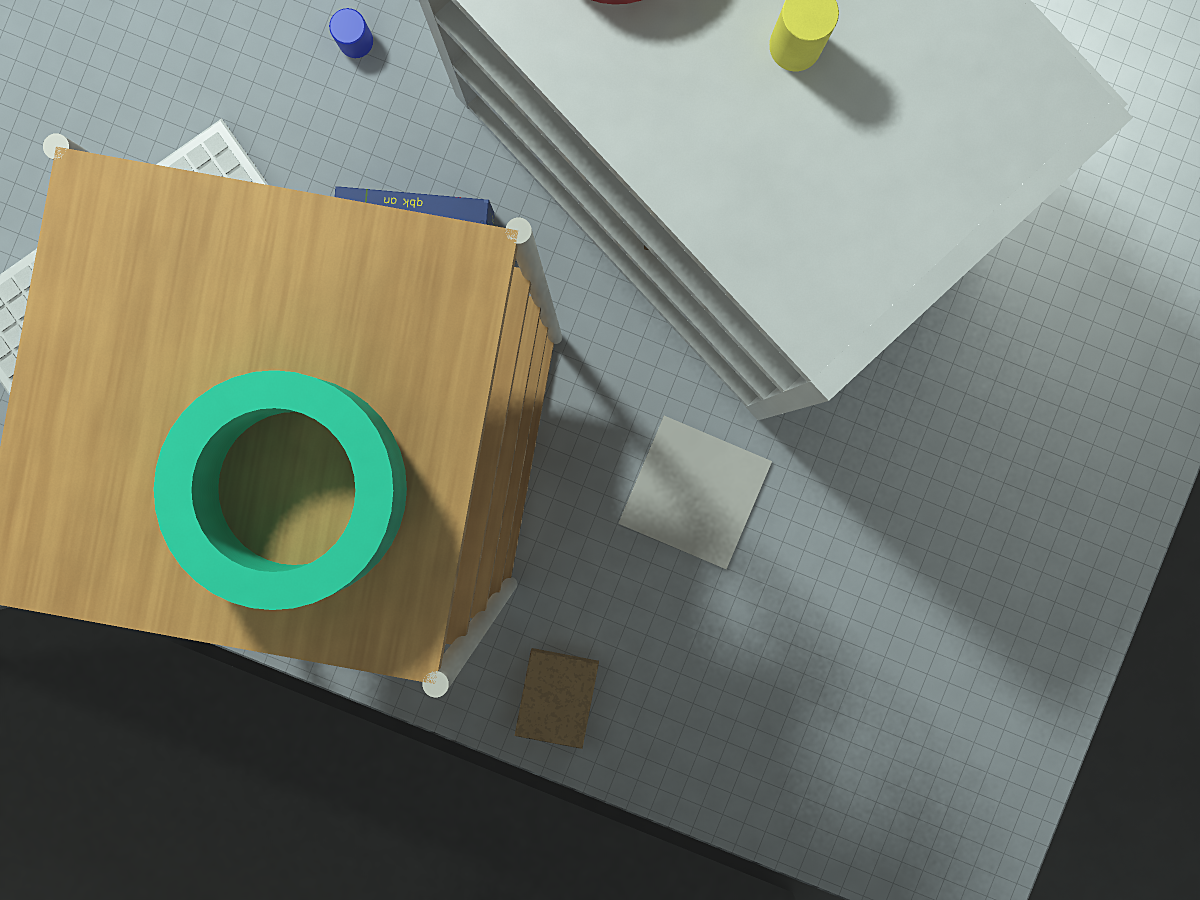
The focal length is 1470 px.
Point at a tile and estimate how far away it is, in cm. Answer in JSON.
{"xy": [695, 492], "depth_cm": 133.4}
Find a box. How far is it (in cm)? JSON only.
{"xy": [556, 698], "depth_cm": 131.6}
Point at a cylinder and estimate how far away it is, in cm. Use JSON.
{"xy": [351, 33], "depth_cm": 129.6}
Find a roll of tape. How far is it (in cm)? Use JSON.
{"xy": [201, 509], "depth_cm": 69.3}
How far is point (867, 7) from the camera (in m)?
0.929
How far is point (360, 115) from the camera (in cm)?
134.2
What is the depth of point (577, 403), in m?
1.340
